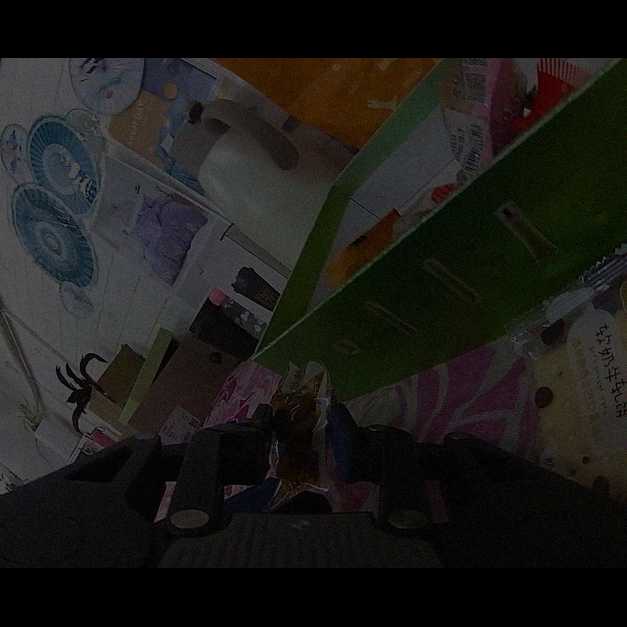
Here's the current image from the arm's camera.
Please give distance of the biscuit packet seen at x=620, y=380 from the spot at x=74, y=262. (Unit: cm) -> approximately 89.5 cm
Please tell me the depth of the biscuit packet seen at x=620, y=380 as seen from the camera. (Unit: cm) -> approximately 7.3 cm
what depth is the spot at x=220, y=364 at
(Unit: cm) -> approximately 70.6 cm
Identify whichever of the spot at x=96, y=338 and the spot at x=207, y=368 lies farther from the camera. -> the spot at x=96, y=338
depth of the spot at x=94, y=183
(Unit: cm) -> approximately 53.6 cm
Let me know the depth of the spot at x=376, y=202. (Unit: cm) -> approximately 34.0 cm
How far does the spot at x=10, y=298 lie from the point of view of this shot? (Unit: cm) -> approximately 97.8 cm
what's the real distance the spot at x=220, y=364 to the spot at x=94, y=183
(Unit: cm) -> approximately 41.7 cm
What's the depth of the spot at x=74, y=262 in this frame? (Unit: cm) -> approximately 70.7 cm
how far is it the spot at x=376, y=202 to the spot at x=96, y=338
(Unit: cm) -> approximately 90.6 cm
